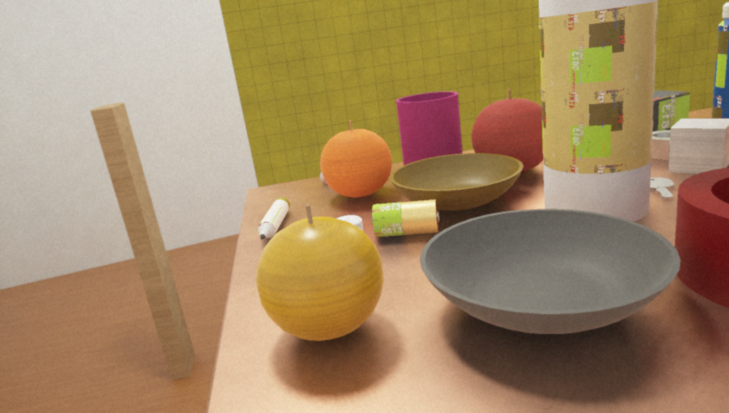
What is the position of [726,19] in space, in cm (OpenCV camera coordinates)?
(35.8, -18.5, 51.2)

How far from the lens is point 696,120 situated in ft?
1.54

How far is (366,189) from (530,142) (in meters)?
0.16

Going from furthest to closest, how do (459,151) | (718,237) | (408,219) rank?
(459,151) > (408,219) > (718,237)

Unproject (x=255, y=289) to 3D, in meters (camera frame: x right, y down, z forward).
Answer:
(-0.075, 0.058, 0.359)

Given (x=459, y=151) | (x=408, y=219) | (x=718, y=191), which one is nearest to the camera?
(x=718, y=191)

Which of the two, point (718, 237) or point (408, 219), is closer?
point (718, 237)

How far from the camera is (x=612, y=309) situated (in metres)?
0.22

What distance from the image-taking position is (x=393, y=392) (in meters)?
0.24

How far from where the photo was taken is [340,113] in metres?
0.91

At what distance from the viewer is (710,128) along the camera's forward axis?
1.444ft

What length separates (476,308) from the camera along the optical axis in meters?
0.24

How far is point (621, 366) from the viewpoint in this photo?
0.23 meters

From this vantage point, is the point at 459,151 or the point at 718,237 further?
the point at 459,151

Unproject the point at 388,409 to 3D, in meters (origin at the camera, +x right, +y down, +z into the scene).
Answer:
(0.010, 0.089, 0.228)

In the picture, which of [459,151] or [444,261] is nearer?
[444,261]

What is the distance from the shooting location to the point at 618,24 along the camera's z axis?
1.098 feet

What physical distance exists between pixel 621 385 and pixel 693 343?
0.05 metres

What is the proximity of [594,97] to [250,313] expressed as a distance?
10.63 inches

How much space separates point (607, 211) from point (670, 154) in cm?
14.4

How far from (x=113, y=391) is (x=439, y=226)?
1851 mm

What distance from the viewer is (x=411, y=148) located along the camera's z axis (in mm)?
565

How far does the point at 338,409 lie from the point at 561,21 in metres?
0.29
